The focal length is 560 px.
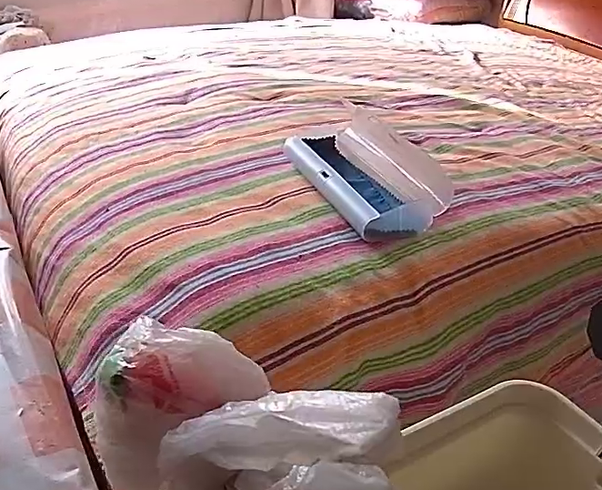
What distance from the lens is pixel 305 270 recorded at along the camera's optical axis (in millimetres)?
335

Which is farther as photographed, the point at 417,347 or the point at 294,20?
the point at 294,20

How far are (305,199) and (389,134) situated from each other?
8.1cm

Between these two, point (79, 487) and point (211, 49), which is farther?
point (211, 49)

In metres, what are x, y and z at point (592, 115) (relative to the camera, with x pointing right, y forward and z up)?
(0.503, 0.883, 0.257)

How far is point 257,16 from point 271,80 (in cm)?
218.2

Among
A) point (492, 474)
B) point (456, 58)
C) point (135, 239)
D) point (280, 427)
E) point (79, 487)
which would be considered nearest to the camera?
point (280, 427)

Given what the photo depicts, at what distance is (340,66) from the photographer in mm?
916

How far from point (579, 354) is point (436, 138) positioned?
0.875ft

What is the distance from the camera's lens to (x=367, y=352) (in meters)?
0.308

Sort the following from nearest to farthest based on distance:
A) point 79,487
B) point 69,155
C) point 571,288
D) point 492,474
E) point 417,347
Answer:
point 79,487
point 492,474
point 417,347
point 571,288
point 69,155

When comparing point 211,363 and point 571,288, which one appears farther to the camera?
point 571,288

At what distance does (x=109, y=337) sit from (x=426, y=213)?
0.218m

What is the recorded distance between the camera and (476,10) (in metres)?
2.383

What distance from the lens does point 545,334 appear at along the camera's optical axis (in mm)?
426

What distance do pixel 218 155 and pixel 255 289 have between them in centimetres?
21.8

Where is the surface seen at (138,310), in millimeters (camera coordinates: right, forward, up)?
(-94, 314, -35)

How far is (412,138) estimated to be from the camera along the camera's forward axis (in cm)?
57.3

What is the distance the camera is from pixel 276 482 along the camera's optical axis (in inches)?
4.13

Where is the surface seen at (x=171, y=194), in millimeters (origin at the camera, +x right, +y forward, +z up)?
(-99, 426, 42)

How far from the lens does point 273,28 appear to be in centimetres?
137.2

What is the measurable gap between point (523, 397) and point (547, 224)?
0.225 m

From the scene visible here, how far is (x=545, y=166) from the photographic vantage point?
561 millimetres
